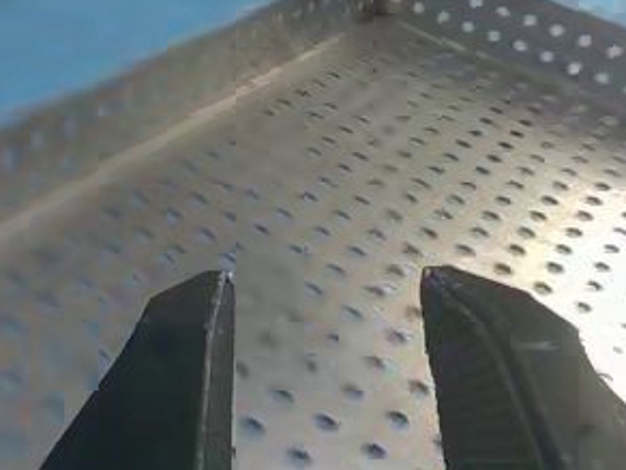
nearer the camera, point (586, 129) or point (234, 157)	Point (234, 157).
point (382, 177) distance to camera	330 millimetres.
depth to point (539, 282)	297 millimetres.
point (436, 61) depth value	428 millimetres.
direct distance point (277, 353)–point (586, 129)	219 millimetres.
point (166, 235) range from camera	273 millimetres.
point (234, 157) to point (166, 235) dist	58 millimetres.
